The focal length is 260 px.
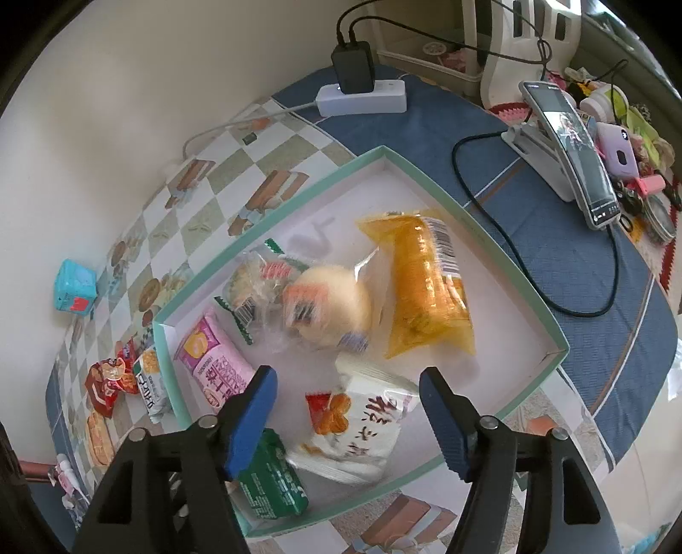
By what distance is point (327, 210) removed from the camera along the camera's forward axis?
0.780 feet

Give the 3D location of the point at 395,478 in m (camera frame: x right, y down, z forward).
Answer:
(0.037, 0.132, 0.160)

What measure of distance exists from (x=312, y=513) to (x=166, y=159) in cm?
52.9

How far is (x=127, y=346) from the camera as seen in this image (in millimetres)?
248

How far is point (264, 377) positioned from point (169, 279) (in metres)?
0.255

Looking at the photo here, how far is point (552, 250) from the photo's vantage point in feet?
0.586

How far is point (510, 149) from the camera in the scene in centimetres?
21.6

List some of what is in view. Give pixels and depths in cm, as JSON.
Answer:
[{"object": "round bun", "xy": [328, 305], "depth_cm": 15.8}, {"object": "green packet", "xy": [273, 482], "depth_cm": 15.4}]

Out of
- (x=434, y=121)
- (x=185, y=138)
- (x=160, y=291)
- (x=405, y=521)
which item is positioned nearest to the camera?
(x=405, y=521)

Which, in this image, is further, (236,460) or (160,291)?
(160,291)

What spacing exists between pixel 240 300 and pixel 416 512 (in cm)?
22.4

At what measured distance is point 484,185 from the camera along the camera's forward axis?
21.1 cm

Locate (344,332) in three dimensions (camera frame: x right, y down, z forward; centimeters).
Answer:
(-0.1, 2.0, 15.9)

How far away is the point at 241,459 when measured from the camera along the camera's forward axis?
7.0 cm

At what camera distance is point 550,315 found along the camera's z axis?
0.459 ft

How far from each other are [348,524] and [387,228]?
234 mm

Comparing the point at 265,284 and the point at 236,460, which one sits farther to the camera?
the point at 265,284

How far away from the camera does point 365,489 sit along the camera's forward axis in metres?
0.162
